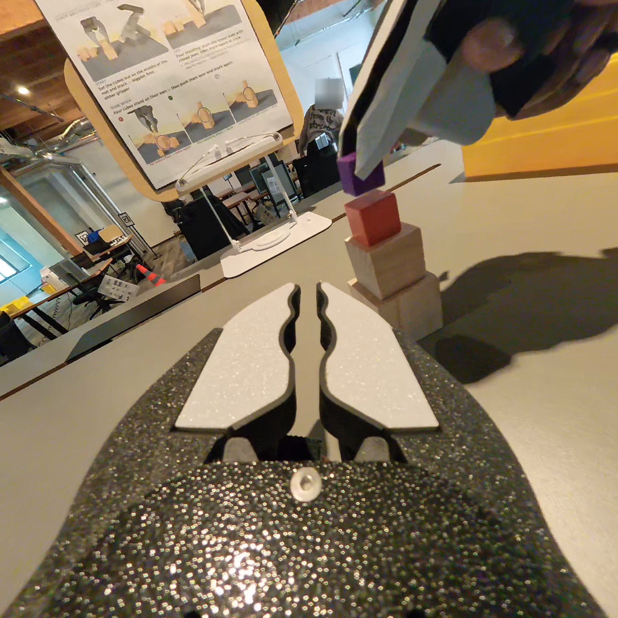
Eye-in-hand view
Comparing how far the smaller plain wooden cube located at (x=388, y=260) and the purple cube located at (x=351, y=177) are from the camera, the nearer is the purple cube.
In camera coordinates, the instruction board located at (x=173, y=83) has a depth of 42.8cm.
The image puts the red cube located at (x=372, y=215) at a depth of 16.1cm.
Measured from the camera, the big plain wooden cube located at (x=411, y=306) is 18.8cm away.
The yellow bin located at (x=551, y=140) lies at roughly 32.3cm from the camera.
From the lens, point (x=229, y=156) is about 48.0cm away.
